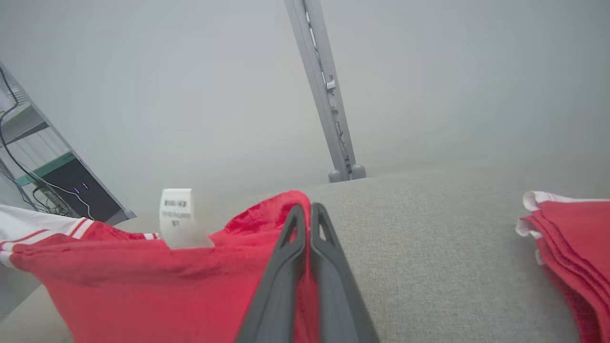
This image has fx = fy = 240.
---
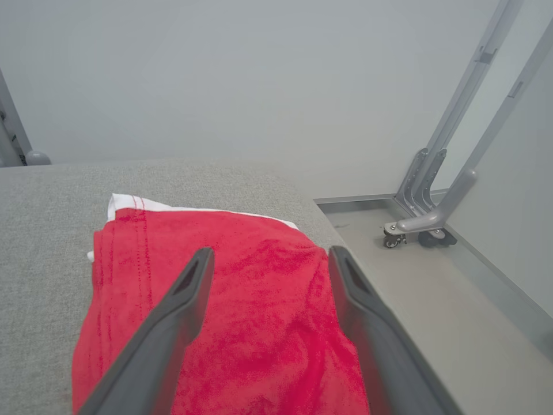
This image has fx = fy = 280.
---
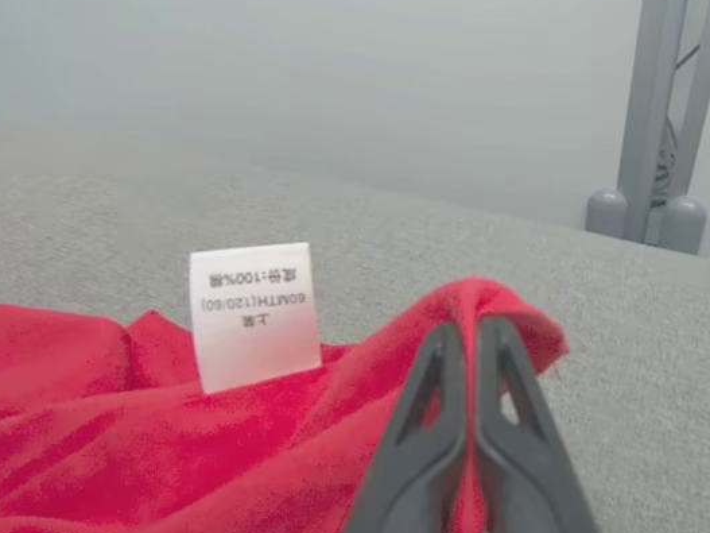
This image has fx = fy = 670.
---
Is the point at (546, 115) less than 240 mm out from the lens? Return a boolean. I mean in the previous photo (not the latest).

False

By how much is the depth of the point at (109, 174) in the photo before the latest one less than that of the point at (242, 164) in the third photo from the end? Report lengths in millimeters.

504

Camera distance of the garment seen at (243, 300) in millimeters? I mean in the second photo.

144

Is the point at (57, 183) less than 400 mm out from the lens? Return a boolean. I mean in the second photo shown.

True

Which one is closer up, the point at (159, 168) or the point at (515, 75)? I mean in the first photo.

point at (515, 75)

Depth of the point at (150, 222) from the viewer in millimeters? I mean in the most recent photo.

398

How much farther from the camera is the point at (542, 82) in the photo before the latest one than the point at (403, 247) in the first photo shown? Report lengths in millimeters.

326

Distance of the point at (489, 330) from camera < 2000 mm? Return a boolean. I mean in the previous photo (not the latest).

True

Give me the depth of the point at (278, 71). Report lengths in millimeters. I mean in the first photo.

600

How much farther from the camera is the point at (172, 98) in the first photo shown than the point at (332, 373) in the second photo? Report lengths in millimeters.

566

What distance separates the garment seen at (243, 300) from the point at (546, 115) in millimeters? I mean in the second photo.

750

